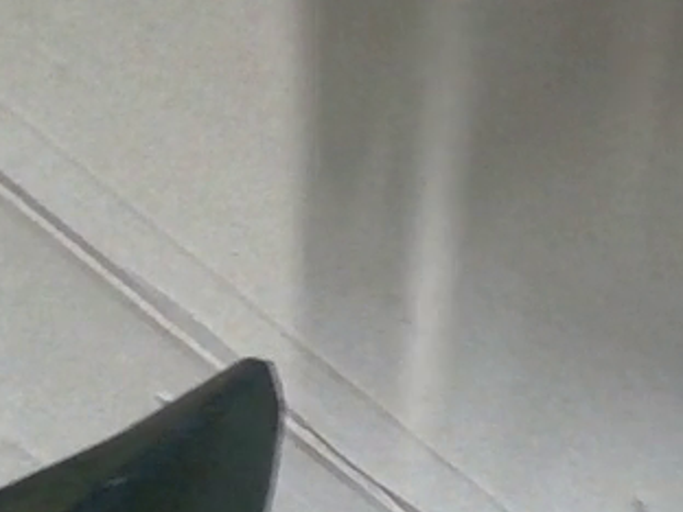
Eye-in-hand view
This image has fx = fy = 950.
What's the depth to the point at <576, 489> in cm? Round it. 16 cm or so.
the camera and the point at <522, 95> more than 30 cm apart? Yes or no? No
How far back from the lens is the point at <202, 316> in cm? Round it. 18 cm.
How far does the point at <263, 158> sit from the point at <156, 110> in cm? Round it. About 2 cm.
